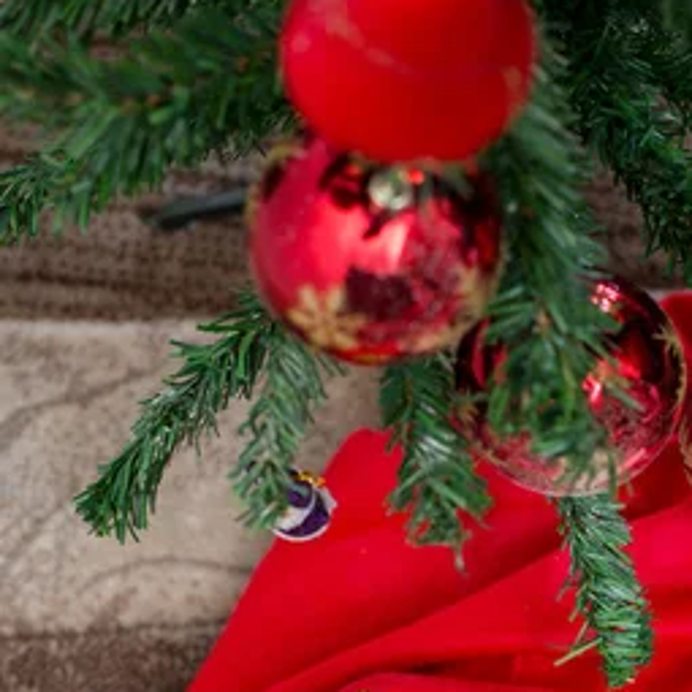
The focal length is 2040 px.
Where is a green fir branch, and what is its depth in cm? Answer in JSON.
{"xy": [546, 286], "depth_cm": 63.4}
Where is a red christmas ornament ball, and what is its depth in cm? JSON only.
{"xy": [411, 39], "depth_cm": 54.4}
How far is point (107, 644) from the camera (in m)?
1.08
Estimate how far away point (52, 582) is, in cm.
108.5
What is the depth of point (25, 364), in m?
1.10
